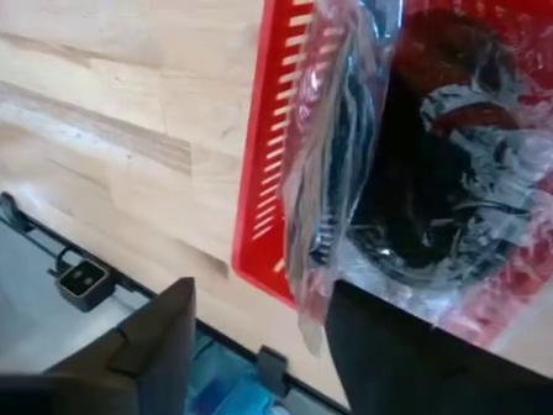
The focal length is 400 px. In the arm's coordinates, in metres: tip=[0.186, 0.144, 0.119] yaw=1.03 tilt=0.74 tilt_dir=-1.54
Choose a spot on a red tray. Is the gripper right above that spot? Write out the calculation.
Red tray: at (272, 161)
Going straight down, the gripper lands at: (361, 175)
Offset right in the picture ≈ -0.040 m
Offset up in the picture ≈ -0.010 m, after correcting for the viewing angle (in raw pixels, the point is above the landing spot)
Picture right, in the arm's axes = (cos(yaw), sin(yaw)) = (cos(1.03), sin(1.03)) = (0.515, 0.857)
Picture up, in the arm's axes = (-sin(yaw), cos(yaw)) = (-0.857, 0.515)
Move = offset right × picture right + offset up × picture up = -0.040 × (0.515, 0.857) + (-0.010) × (-0.857, 0.515) = (-0.012, -0.039) m
New position = tip + move = (0.186, 0.144) + (-0.012, -0.039) = (0.174, 0.105) m
Distance to move = √((-0.012)² + (-0.039)²) = 0.041 m
Lined up (within 0.02 m)? 0.041 ≥ 0.02, so no
